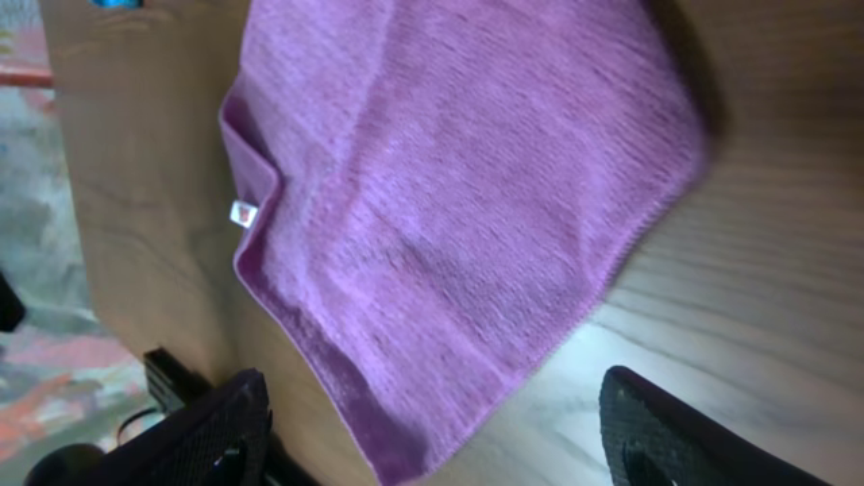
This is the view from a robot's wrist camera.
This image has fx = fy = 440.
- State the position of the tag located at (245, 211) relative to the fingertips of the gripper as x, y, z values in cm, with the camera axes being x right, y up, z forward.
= -14.1, 5.8, 24.1
